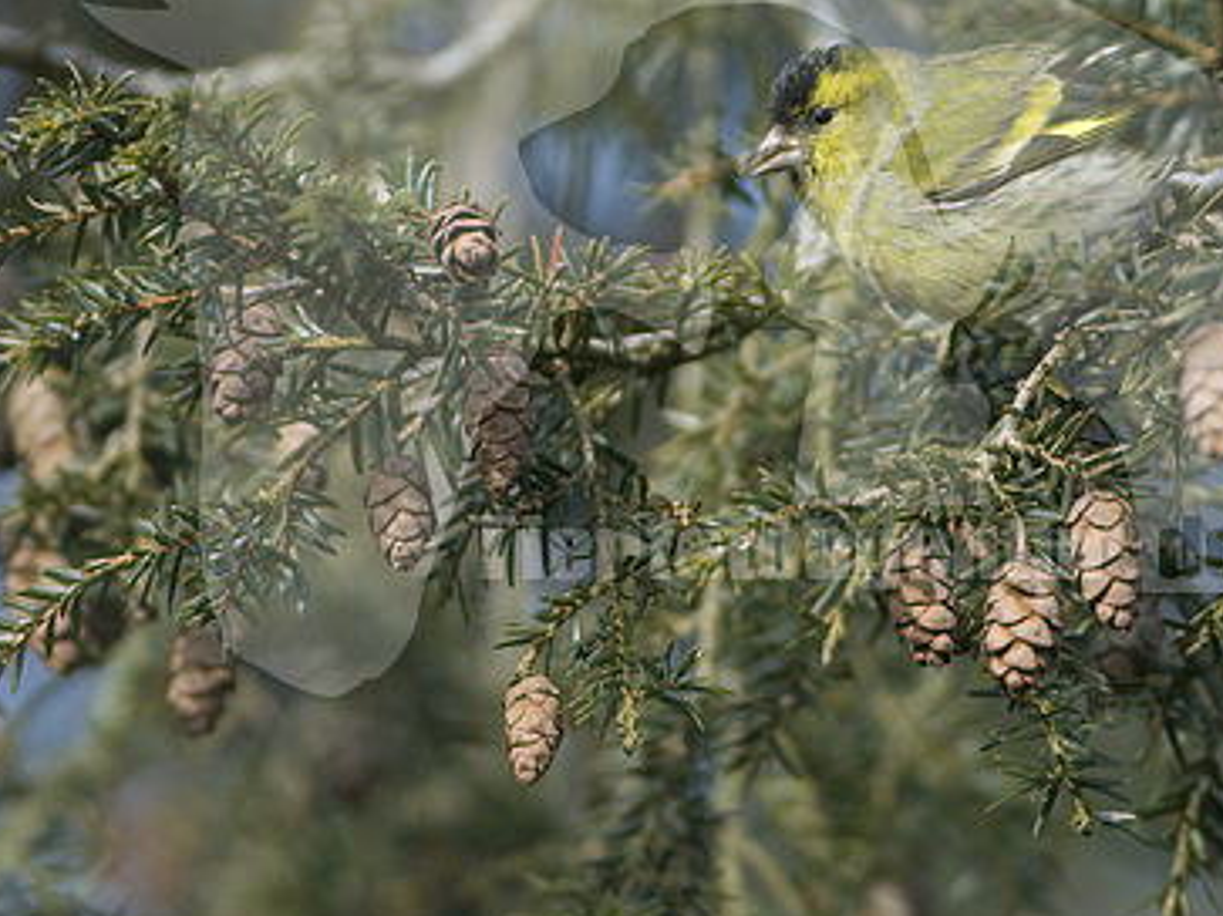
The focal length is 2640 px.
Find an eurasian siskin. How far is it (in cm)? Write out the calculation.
Location: (958, 159)
Edges: (749, 159), (1157, 166)
Apparent size = √((1157 - 749)² + (166 - 159)²) = 408 px
Real size ≈ 8.7 cm
Distance = focal length · real size / apparent size = 2640 · 8.7 / 408 = 56.3 cm
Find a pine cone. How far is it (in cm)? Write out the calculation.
Location: (1106, 553)
Edges: (1096, 489), (1116, 628)
Apparent size = √((1116 - 1096)² + (628 - 489)²) = 140 px
Real size ≈ 2.7 cm
Distance = focal length · real size / apparent size = 2640 · 2.7 / 140 = 50.9 cm
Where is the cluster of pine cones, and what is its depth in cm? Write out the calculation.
Location: (1015, 591)
Edges: (894, 624), (1137, 560)
Apparent size = √((1137 - 894)² + (624 - 560)²) = 251 px
Real size ≈ 4.9 cm
Distance = focal length · real size / apparent size = 2640 · 4.9 / 251 = 51.5 cm
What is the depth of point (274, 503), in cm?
53.1
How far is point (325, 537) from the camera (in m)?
0.534
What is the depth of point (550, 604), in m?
0.538
